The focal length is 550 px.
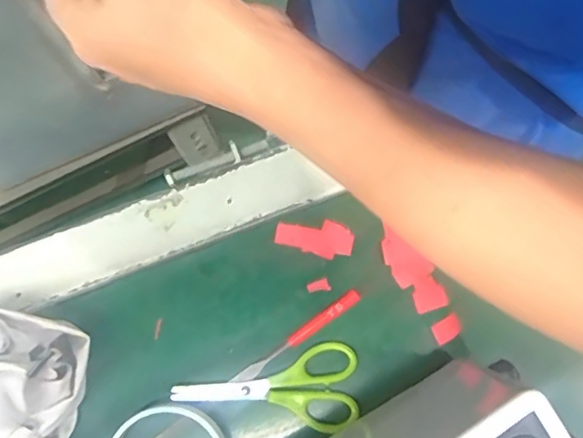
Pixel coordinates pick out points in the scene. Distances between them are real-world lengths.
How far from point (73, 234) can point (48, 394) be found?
117 mm

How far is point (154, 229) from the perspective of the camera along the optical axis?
413 mm

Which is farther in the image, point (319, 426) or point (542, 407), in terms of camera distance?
point (319, 426)

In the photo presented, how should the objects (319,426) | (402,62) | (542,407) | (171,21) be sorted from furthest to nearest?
(319,426) > (402,62) > (542,407) > (171,21)

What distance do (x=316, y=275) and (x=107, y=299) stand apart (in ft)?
0.514

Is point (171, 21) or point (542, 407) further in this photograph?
point (542, 407)

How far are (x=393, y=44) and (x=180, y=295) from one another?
234mm

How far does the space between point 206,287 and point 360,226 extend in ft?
0.410

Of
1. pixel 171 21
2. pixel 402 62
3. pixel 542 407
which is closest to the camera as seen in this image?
pixel 171 21

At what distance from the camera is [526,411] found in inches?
9.86

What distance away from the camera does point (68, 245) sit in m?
0.413

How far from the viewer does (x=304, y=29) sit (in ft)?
1.295

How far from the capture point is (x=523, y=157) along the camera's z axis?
0.604 feet

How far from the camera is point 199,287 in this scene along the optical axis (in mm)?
414

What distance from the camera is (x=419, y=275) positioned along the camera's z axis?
40.8cm

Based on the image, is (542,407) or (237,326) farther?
(237,326)

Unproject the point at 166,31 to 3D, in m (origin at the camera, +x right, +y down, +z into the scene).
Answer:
(-0.041, -0.061, 0.182)

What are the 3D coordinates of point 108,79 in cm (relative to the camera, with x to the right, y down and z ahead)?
(-11.8, -9.0, 36.2)

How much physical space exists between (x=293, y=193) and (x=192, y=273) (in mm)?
97

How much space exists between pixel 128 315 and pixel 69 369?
0.057 meters

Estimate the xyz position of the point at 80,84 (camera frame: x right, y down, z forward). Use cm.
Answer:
(-13.2, -8.4, 35.3)

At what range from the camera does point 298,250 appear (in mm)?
411

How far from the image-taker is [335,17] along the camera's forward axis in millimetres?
362
